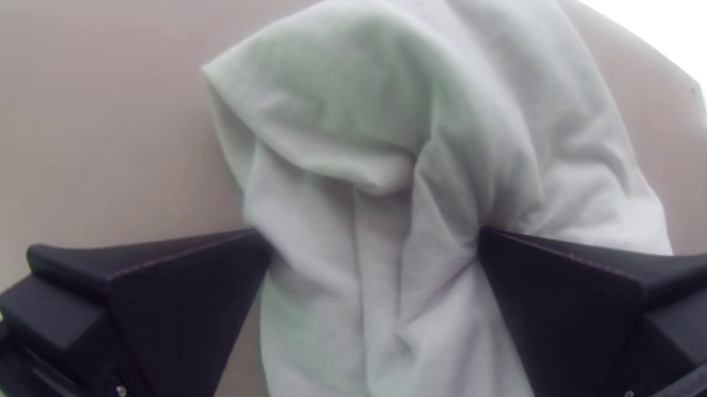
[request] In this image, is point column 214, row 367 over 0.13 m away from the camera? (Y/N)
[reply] N
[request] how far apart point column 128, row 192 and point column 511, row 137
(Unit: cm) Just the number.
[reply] 13.6
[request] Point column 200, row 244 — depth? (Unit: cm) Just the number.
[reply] 7.0
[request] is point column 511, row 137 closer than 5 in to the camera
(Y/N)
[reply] Y
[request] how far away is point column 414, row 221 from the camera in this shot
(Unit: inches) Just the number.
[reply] 3.7
